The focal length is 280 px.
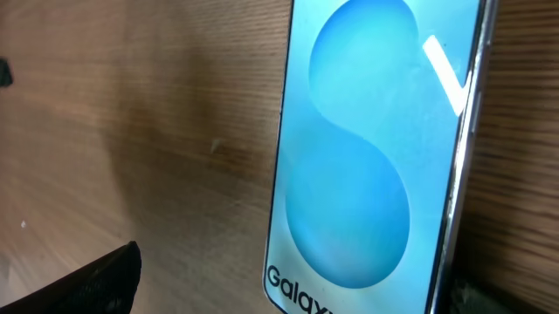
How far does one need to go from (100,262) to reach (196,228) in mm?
86

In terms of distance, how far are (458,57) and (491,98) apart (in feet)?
0.08

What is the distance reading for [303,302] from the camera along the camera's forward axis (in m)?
0.11

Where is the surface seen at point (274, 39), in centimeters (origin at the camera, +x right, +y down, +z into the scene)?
(-0.1, -5.3, 12.8)

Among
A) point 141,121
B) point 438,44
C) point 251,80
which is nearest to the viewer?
point 438,44

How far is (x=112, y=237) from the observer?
0.22m

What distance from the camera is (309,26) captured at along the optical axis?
0.10 m

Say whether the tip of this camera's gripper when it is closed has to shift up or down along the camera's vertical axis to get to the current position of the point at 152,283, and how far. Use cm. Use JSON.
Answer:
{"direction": "down", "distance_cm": 5.1}

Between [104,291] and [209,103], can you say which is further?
[209,103]

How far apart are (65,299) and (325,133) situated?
0.08 metres

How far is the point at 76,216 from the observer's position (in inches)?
10.06

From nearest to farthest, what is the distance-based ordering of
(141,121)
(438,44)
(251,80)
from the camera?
(438,44) < (251,80) < (141,121)

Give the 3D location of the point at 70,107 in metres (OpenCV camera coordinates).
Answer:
(-0.187, -0.044, 0.254)

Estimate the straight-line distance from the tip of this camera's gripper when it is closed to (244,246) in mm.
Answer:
51

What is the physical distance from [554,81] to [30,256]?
473 mm

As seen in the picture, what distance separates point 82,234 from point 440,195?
28.4cm

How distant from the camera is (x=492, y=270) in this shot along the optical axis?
0.09 metres

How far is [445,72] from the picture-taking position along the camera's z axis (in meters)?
0.07

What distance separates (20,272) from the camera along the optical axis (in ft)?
1.18

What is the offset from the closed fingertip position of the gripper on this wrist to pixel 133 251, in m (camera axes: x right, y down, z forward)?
(-0.046, -0.004, -0.004)

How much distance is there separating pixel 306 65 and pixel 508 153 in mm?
69

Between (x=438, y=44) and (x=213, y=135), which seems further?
(x=213, y=135)

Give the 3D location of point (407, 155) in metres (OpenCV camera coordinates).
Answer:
(0.037, 0.000, 0.079)

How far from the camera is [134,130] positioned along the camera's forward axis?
0.20 m

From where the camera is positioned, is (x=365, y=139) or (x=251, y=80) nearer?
(x=365, y=139)

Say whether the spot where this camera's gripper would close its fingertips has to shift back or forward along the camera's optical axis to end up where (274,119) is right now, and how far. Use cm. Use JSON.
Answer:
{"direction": "forward", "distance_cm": 3.4}

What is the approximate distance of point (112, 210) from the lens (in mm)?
217
